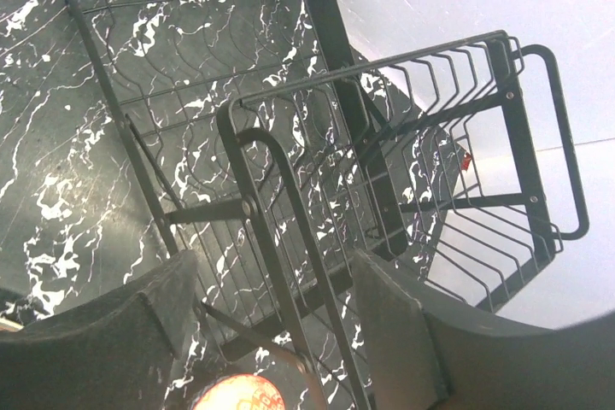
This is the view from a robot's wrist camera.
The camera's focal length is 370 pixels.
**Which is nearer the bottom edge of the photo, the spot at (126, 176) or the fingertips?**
the fingertips

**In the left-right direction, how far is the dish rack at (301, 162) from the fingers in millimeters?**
42 to the right

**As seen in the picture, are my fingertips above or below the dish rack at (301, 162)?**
below

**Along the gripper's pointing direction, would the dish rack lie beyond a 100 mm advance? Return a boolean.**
true

